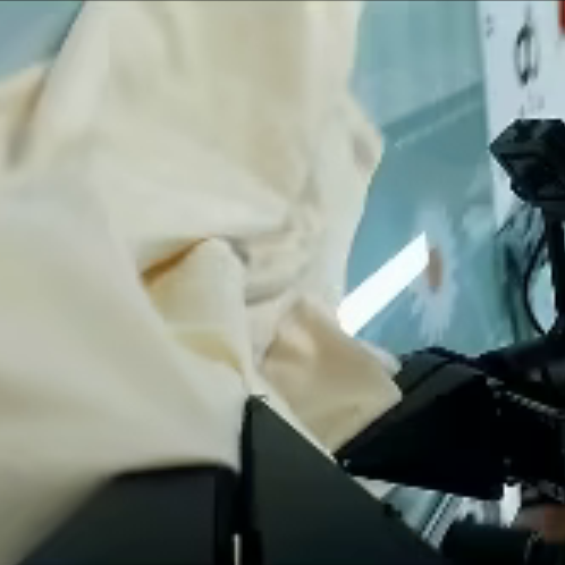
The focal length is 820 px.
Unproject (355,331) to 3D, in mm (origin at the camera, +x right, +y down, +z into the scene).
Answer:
(52, 35, 588)

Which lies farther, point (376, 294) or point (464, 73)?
point (464, 73)

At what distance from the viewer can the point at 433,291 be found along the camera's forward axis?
72.0 centimetres

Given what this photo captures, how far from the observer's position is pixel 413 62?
674 mm

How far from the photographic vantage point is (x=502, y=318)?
0.880m

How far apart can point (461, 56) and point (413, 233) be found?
0.665ft

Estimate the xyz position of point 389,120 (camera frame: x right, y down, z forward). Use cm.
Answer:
(8.2, -12.4, 63.5)

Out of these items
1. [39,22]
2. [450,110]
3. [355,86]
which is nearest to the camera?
[39,22]

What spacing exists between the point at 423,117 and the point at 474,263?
180mm

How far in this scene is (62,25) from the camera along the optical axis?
34.0 centimetres

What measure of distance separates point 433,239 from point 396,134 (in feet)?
0.379

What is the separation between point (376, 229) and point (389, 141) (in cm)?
7.3

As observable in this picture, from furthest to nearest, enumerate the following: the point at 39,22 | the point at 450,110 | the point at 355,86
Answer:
the point at 450,110 > the point at 355,86 > the point at 39,22

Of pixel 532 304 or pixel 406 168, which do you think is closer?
pixel 406 168

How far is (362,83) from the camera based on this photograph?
1.949ft

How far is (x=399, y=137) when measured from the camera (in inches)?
25.68

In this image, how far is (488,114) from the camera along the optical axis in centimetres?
84.8

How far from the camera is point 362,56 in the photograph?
1.948ft

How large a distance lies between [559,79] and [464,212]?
421 millimetres

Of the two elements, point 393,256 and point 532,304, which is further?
point 532,304

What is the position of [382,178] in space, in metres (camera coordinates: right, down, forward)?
(0.076, -0.079, 0.627)

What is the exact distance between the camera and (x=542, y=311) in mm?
945

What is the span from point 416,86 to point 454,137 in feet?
0.318
